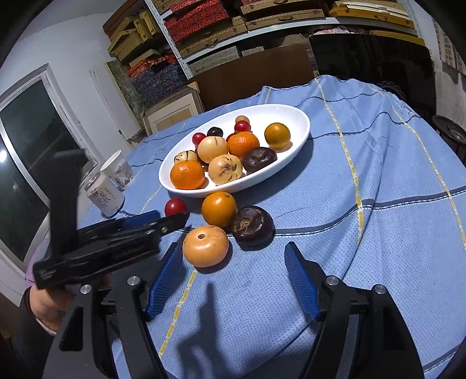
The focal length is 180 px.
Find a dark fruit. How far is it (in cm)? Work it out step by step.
Position in the image: (252, 227)
Endpoints: (250, 205), (254, 248)
Apparent size = √((254 - 250)² + (248 - 205)²) = 43 px
Physical size ≈ 4.1 cm
Depth = focal length × physical size / apparent size = 180 × 4.1 / 43 = 17.2 cm
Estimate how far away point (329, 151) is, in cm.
21.4
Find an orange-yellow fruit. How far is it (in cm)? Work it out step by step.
Position in the image: (219, 209)
Endpoints: (202, 202), (235, 215)
Apparent size = √((235 - 202)² + (215 - 202)²) = 35 px
Physical size ≈ 3.6 cm
Depth = focal length × physical size / apparent size = 180 × 3.6 / 35 = 18.5 cm
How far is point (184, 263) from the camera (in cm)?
18.0
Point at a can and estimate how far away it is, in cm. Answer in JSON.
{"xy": [105, 198], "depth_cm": 30.6}
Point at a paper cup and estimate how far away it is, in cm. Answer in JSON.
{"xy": [118, 170], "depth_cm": 36.3}
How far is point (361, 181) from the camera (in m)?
0.143
